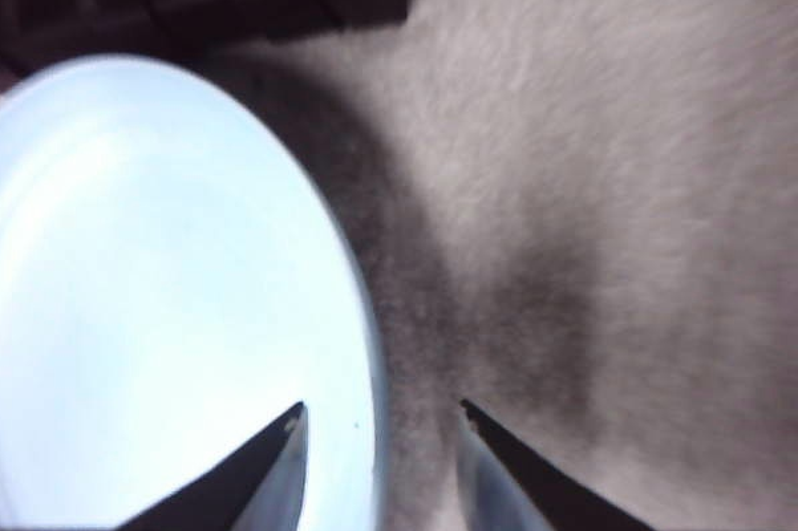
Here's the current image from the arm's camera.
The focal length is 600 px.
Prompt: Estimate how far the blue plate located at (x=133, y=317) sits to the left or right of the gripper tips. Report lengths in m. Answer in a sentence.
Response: The left/right displacement of the blue plate located at (x=133, y=317) relative to the tool tip is 0.084 m to the left.

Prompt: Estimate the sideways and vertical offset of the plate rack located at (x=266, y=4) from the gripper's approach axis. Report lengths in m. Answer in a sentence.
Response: The gripper should go 0.032 m to the left and 0.088 m up.

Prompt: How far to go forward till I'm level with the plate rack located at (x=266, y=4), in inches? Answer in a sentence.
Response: Counting only the direction the gripper points, the plate rack located at (x=266, y=4) is ahead of the jaw tips by 2.9 in.

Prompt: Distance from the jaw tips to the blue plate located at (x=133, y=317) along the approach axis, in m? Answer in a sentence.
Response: The forward distance from the fingertips along the gripper's axis to the blue plate located at (x=133, y=317) is 0.079 m.

